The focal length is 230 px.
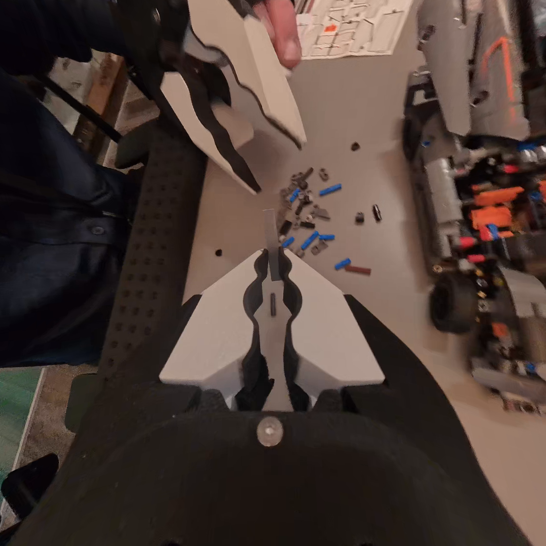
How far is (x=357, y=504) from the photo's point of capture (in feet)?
0.132

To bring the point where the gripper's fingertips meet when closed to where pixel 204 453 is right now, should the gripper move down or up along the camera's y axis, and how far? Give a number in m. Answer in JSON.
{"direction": "down", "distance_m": 0.051}

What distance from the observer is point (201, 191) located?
32.0cm

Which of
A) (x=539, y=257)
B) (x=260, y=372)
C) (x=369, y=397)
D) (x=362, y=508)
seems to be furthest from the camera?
(x=260, y=372)

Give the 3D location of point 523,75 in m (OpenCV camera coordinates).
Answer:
(0.152, -0.120, 0.139)

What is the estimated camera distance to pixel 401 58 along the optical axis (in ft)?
0.848

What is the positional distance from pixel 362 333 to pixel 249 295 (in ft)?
0.150

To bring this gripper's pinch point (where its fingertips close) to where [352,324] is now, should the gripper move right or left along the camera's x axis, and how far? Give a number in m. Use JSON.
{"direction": "right", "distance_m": 0.028}

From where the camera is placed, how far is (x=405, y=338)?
0.643 feet

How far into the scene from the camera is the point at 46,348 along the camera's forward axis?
31.9cm

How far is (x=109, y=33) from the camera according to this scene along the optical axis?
11.06 inches

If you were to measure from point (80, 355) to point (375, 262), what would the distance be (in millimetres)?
518

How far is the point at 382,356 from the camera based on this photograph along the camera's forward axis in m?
0.070

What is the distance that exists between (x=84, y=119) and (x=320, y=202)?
7.208 feet

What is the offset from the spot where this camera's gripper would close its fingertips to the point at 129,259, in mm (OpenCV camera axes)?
(-194, -3, 156)

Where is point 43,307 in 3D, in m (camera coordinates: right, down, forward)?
(-0.262, 0.039, 0.261)

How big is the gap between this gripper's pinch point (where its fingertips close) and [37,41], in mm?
419

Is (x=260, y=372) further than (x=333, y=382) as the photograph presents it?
Yes

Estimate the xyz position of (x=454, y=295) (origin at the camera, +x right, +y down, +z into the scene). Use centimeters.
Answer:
(12.4, 1.5, 15.6)

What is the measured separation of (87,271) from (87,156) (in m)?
0.174

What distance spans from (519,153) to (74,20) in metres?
0.475

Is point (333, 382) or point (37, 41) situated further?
point (37, 41)

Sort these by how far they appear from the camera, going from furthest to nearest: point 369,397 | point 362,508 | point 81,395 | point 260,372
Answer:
point 81,395, point 260,372, point 369,397, point 362,508

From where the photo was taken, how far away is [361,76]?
0.893 ft

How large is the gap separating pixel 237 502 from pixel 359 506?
2.1 cm

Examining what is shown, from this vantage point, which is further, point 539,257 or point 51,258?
point 51,258

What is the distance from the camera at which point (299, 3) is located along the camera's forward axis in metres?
0.338
